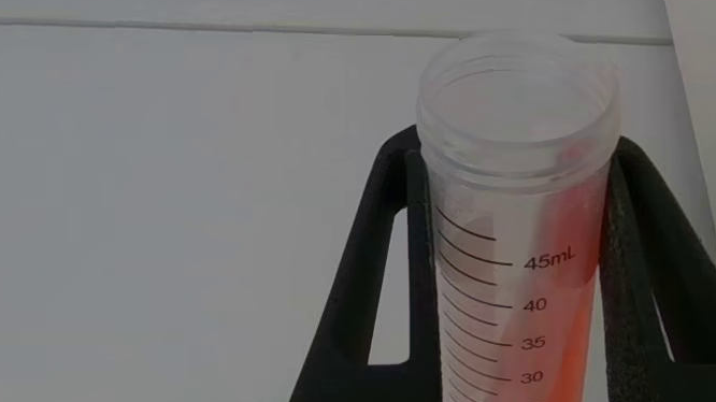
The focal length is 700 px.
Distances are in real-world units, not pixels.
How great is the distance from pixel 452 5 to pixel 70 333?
0.860 ft

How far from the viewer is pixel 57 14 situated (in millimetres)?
384

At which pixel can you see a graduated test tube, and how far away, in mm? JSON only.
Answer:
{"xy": [514, 267], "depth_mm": 116}

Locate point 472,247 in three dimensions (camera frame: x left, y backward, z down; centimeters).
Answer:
(-2.0, -11.7, 0.8)

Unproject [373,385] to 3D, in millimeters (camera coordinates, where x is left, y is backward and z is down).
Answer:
(-2, -78, 20)

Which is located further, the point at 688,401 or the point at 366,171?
the point at 366,171

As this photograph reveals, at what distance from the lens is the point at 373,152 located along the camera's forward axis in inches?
14.49

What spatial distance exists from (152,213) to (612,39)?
0.914 ft

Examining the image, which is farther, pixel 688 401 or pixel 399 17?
pixel 399 17

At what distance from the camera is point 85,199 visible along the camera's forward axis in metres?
0.350

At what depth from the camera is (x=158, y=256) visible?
34.2cm

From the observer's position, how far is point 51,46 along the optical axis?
0.377 m

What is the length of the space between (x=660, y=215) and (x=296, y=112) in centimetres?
28.9

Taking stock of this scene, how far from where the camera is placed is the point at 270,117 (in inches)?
14.61

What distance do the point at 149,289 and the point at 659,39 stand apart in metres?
0.322

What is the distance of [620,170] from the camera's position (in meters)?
0.112

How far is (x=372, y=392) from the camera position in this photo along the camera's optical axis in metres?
0.077

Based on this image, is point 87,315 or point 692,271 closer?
point 692,271
